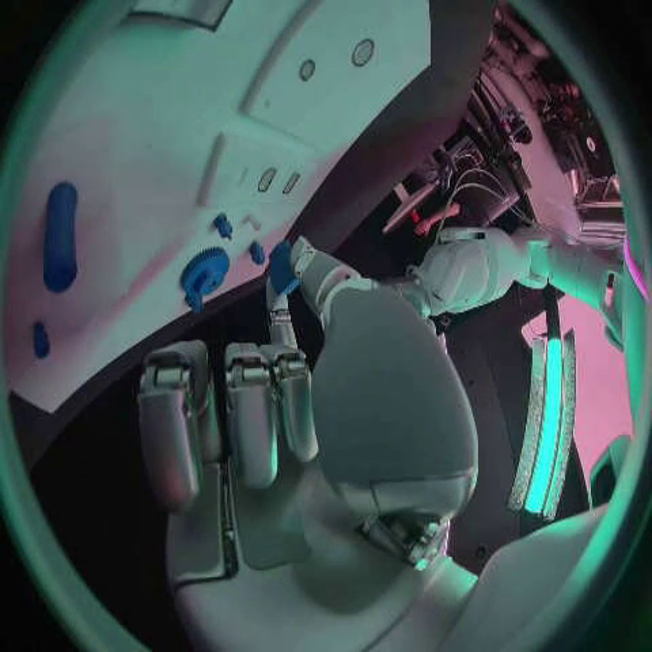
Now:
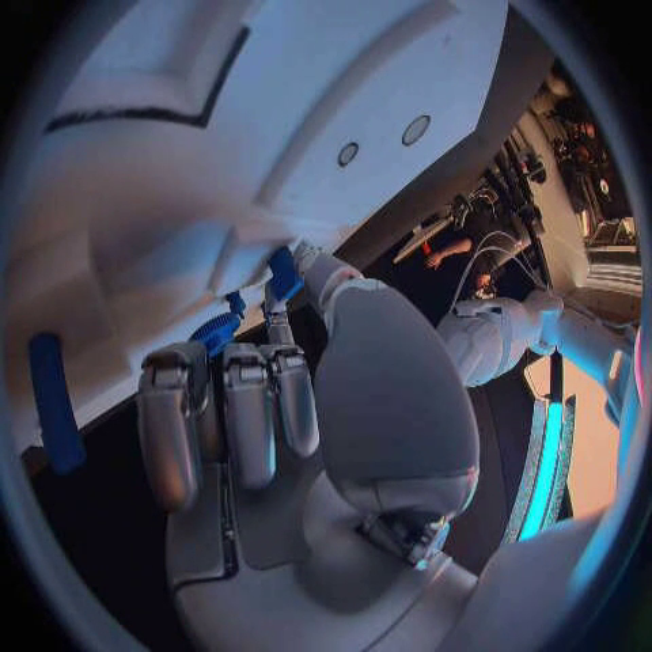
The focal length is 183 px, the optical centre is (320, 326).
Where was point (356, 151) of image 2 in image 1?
[314, 68]
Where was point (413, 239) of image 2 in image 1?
[401, 207]
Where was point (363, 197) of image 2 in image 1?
[331, 120]
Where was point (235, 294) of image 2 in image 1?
[223, 215]
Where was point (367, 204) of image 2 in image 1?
[337, 131]
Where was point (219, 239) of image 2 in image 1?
[208, 145]
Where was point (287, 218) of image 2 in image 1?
[264, 128]
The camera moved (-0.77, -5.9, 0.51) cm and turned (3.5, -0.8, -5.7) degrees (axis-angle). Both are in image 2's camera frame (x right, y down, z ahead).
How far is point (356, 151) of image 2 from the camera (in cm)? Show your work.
Same point in image 1: (314, 68)
Lens distortion: too large to triangulate
Estimated depth ≈ 7.7 cm
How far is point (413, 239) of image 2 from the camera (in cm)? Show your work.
Same point in image 1: (401, 207)
Lens distortion: too large to triangulate
Estimated depth ≈ 134.9 cm
